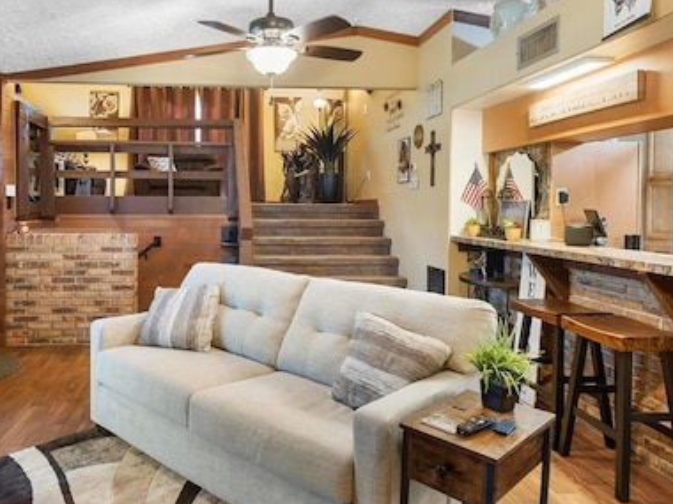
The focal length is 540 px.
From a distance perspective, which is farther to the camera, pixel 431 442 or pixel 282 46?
pixel 282 46

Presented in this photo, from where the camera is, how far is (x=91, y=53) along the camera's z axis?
14.0 feet

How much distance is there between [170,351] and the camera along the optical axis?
2.80 metres

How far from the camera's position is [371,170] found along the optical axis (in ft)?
21.9

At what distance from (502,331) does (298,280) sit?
107 cm

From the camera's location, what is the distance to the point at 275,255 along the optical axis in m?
5.51

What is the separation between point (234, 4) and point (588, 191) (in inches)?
113

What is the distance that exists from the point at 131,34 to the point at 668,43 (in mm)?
3479

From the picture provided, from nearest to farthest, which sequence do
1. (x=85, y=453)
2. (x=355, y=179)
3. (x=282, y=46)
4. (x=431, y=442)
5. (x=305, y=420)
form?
1. (x=431, y=442)
2. (x=305, y=420)
3. (x=85, y=453)
4. (x=282, y=46)
5. (x=355, y=179)

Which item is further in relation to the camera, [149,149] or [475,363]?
[149,149]

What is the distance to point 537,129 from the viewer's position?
3829 mm

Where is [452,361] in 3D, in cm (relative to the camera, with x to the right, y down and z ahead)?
(44, 43, 224)

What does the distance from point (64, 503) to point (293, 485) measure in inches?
40.7

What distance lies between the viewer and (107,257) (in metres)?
4.67

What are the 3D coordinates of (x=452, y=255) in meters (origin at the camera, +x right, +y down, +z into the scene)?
(0.92, 0.02, 4.63)

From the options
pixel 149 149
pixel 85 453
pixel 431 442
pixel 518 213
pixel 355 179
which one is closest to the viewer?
pixel 431 442

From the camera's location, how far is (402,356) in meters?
2.15

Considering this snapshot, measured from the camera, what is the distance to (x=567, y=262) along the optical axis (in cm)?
358

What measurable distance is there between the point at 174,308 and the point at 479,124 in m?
2.95

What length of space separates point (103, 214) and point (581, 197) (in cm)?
426

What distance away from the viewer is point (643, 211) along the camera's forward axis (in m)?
5.00

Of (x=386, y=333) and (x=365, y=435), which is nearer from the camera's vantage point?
(x=365, y=435)

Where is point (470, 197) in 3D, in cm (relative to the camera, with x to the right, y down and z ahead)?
(106, -46, 458)
